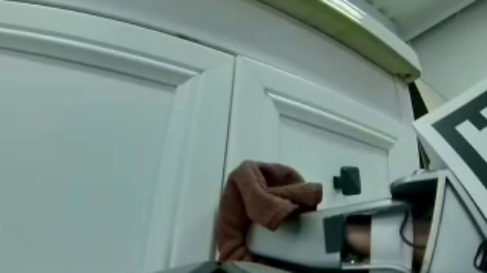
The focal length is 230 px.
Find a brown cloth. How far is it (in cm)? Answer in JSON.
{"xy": [261, 194], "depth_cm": 13.9}
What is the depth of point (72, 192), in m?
0.151
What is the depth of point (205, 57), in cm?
20.8
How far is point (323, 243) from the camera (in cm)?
11.9
